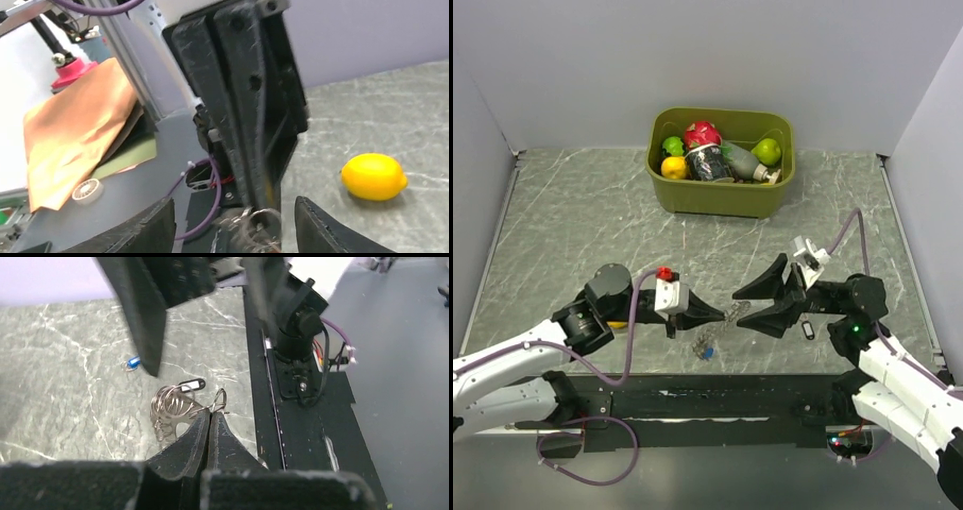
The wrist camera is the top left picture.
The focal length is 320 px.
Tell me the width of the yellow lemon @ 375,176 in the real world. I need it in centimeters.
8.5 centimeters

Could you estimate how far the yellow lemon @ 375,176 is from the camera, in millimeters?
432 millimeters

